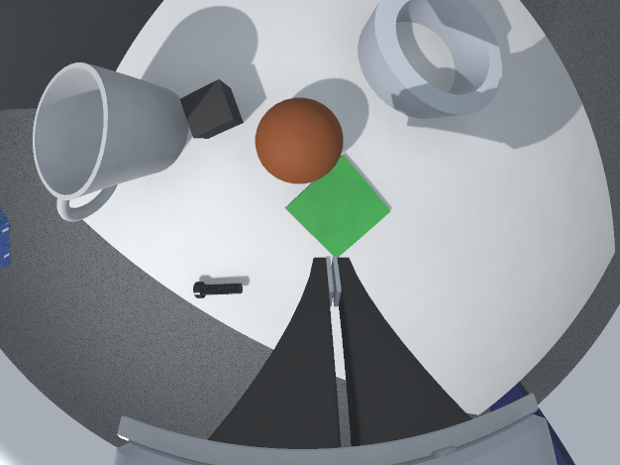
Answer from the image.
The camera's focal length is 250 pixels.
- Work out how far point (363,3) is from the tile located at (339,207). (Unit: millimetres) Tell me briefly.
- Looks like 178 mm.
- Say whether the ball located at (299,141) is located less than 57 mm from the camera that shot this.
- No
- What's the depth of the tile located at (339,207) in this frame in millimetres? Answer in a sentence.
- The tile located at (339,207) sits about 196 mm away.
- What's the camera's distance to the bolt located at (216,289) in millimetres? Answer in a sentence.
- The camera is 209 mm from the bolt located at (216,289).
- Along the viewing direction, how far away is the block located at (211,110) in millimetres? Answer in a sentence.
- I'd estimate 142 mm.
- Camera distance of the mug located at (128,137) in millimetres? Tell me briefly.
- Maybe 100 mm.
